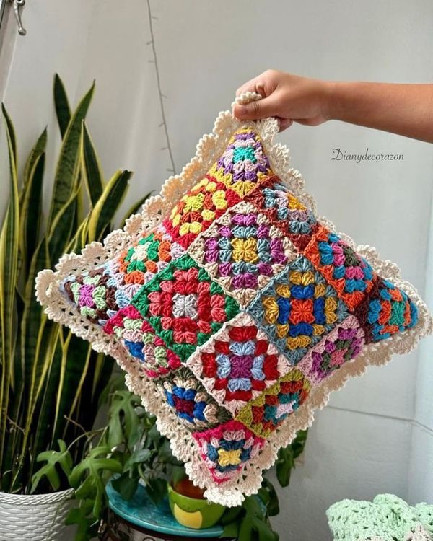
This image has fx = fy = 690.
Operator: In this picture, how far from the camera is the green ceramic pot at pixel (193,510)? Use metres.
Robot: roughly 1.52 m
